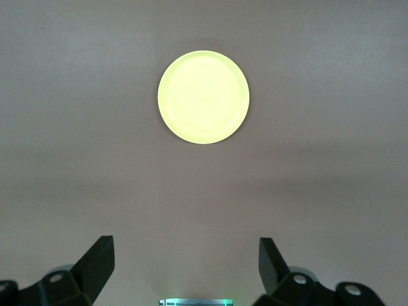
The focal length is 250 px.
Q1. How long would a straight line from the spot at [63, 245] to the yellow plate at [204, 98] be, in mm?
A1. ~495 millimetres

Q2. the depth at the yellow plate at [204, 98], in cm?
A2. ~51.2 centimetres

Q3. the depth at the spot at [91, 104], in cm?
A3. ~52.1 centimetres

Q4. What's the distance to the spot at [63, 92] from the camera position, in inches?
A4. ~20.3 inches

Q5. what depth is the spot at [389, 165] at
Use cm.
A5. ~54.6 centimetres

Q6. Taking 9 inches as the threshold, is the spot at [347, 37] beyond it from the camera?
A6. Yep

